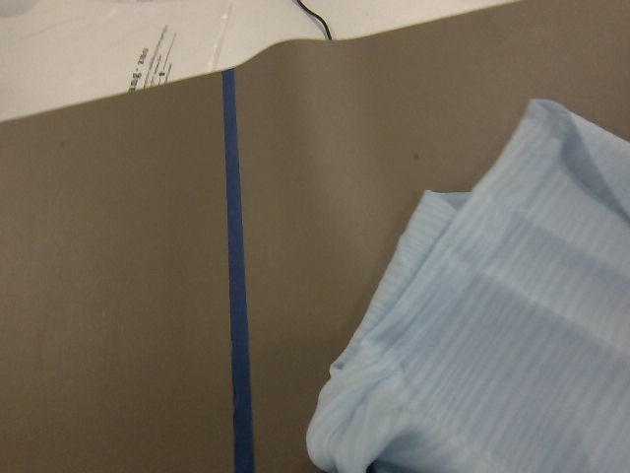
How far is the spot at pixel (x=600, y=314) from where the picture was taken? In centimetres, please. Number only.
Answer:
21.9
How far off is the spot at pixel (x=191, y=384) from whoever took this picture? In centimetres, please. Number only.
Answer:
24.4
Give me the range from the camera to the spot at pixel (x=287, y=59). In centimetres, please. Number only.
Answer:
35.7
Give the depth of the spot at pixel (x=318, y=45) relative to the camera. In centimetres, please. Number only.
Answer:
36.0
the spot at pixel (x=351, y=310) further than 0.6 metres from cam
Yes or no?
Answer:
no
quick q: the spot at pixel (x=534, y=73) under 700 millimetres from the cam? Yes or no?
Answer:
yes
